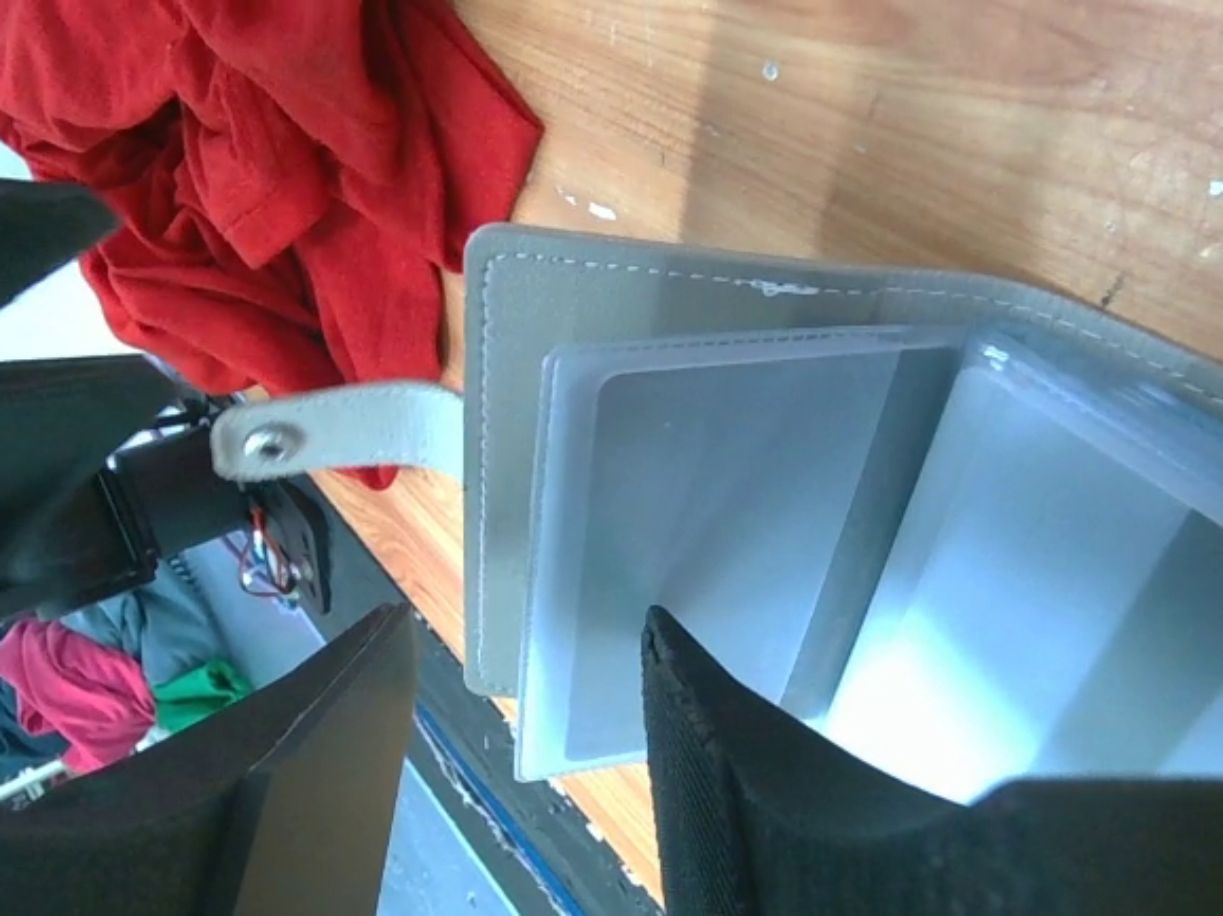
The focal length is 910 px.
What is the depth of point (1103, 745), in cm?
12.2
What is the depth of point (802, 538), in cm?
13.9
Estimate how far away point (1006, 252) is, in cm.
12.7
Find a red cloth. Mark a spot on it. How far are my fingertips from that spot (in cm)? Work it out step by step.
Where the fingertips would meet: pixel (520, 623), depth ≈ 14.9 cm
Red cloth: pixel (75, 678), depth ≈ 82.8 cm
Ahead = object depth - fingertip depth = 82.8 - 14.9 = 67.9 cm
Right of the fingertips ≈ -43.5 cm
Down from the fingertips ≈ 14.1 cm
Distance = √(ahead² + right² + down²) = √(67.9² + (-43.5)² + 14.1²) = 81.9 cm
